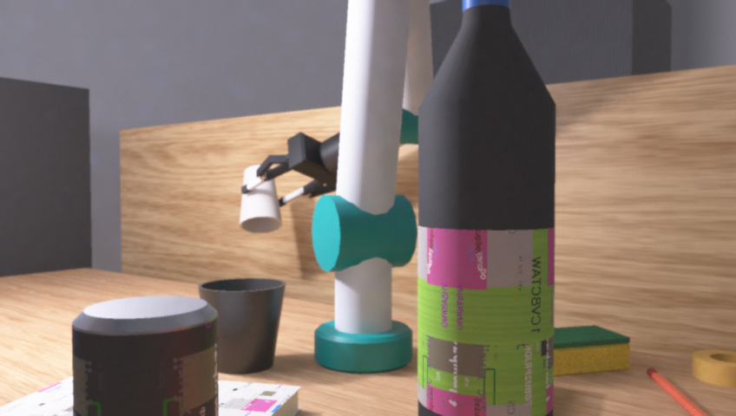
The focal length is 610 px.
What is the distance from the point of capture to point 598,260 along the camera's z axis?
784 mm

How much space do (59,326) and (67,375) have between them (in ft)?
0.780

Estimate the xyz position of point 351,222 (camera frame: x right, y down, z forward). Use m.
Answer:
(-0.015, 0.014, 0.583)

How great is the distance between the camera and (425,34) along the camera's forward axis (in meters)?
0.688

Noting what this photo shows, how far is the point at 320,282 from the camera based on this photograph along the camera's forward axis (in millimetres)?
1074

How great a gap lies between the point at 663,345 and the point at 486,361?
485 mm

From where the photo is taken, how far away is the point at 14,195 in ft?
4.082

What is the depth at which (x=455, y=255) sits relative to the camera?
36.4cm

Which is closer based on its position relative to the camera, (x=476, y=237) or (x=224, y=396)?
(x=476, y=237)

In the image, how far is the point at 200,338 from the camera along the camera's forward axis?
22.4cm

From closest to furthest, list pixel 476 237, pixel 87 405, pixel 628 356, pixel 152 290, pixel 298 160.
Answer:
pixel 87 405 < pixel 476 237 < pixel 628 356 < pixel 298 160 < pixel 152 290

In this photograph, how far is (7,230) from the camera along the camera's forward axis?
1235 mm

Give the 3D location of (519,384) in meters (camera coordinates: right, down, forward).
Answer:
(0.090, 0.105, 0.360)

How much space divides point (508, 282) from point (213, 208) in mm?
976

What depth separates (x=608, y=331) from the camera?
0.621 metres

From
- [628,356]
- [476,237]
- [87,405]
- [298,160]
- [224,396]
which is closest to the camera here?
[87,405]

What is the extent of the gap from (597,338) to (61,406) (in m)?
0.474

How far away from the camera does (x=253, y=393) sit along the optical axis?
475mm

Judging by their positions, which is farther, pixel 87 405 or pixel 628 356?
pixel 628 356

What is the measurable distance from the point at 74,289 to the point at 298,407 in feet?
2.444

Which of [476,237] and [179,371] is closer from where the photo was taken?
[179,371]

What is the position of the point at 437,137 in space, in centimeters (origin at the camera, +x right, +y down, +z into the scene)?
(4.2, -4.3, 37.1)

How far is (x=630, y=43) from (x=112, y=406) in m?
1.893
